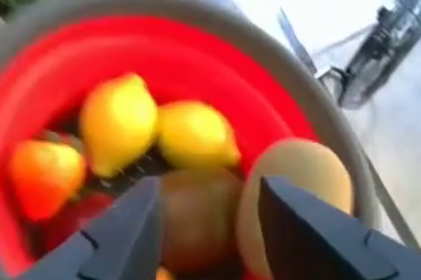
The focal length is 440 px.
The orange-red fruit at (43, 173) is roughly 3.4 cm across.
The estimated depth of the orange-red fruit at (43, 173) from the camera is 19.6 cm.
